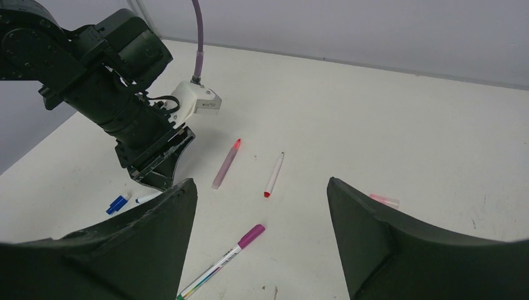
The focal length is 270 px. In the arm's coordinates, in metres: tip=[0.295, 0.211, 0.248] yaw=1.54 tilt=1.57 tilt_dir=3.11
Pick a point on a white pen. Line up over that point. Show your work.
White pen: at (281, 156)
Going straight down, the gripper lands at: (298, 287)
Offset right in the picture ≈ -0.011 m
Offset up in the picture ≈ 0.202 m
Picture right, in the arm's axes = (cos(yaw), sin(yaw)) = (cos(1.54), sin(1.54)) = (0.031, 1.000)
Picture up, in the arm's axes = (-sin(yaw), cos(yaw)) = (-1.000, 0.031)
Move = offset right × picture right + offset up × picture up = -0.011 × (0.031, 1.000) + 0.202 × (-1.000, 0.031) = (-0.202, -0.005) m
New position = tip + move = (0.295, 0.211) + (-0.202, -0.005) = (0.093, 0.206) m
Distance to move = √((-0.202)² + (-0.005)²) = 0.202 m
Lined up to begin with (within 0.02 m)? 0.202 ≥ 0.02, so no
